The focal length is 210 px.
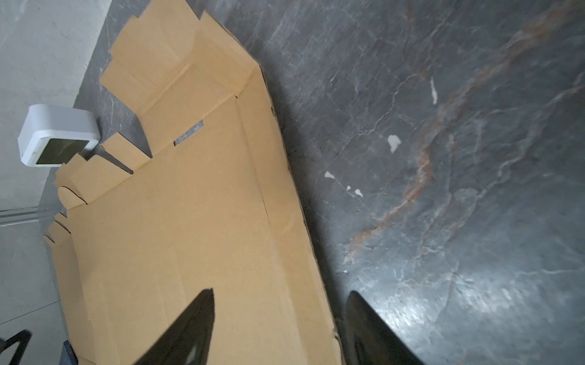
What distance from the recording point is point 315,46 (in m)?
0.155

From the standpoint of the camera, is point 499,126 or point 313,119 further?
point 313,119

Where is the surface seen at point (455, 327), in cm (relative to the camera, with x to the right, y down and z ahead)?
(10.7, 8.2, 12.4)

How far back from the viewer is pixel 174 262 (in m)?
0.265

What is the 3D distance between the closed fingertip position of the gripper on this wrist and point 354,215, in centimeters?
8.4

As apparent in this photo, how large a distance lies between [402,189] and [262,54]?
15.4cm

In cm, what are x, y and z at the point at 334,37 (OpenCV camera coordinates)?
(4.0, -9.9, 14.8)

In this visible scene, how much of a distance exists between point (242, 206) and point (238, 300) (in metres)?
0.094

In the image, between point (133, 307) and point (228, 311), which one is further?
point (133, 307)

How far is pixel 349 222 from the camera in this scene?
0.152 m

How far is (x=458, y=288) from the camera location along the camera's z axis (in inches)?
4.81

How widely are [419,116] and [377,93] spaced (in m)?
0.029

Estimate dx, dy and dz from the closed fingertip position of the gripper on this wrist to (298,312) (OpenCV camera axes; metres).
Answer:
(0.018, 0.055, 0.083)

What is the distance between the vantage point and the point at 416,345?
0.135 metres

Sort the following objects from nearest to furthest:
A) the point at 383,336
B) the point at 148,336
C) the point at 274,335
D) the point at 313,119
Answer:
the point at 383,336
the point at 313,119
the point at 274,335
the point at 148,336

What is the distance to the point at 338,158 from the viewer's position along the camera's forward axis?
0.153 meters

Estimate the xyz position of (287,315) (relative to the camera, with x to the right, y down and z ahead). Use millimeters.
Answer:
(7, 113, 186)

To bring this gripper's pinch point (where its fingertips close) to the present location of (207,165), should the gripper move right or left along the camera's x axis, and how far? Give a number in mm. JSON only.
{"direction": "left", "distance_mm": 80}

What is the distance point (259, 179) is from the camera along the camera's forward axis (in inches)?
7.55

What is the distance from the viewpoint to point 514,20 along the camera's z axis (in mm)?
103

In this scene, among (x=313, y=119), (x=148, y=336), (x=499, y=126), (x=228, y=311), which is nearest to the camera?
(x=499, y=126)

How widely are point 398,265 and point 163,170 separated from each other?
275mm

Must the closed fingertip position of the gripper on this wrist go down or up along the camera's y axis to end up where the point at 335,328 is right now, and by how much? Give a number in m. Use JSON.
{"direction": "down", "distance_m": 0.047}

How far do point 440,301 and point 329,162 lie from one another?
10.9cm

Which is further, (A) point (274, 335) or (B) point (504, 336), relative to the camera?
(A) point (274, 335)

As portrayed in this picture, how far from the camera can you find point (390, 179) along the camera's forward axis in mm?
136

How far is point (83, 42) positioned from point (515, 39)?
562mm
